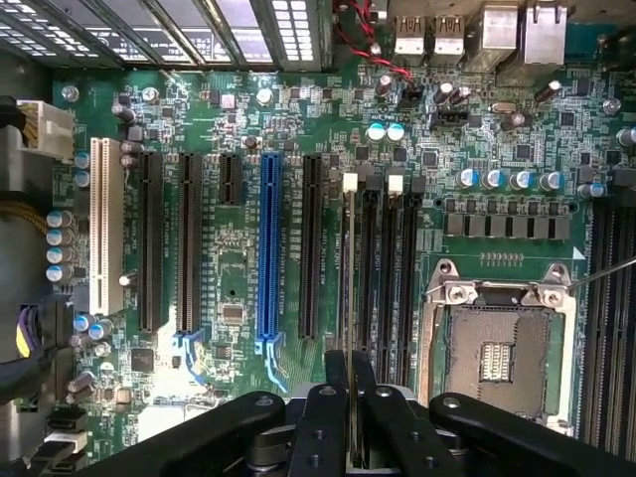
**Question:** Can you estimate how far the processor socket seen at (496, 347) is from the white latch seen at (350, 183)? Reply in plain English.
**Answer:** The estimated distance from the processor socket seen at (496, 347) to the white latch seen at (350, 183) is 11 cm.

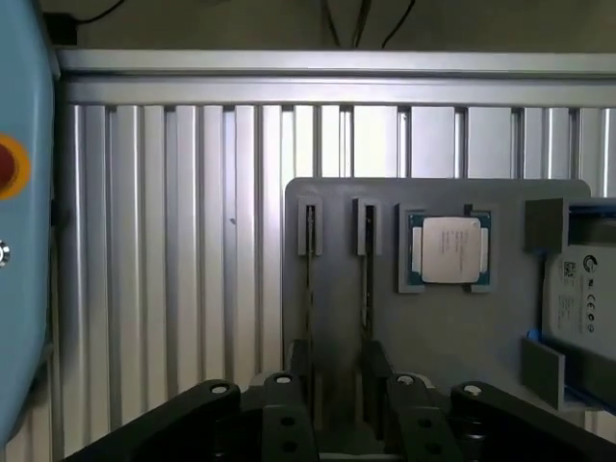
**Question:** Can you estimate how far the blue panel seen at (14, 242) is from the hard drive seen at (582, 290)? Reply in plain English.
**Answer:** The estimated distance from the blue panel seen at (14, 242) to the hard drive seen at (582, 290) is 33 cm.

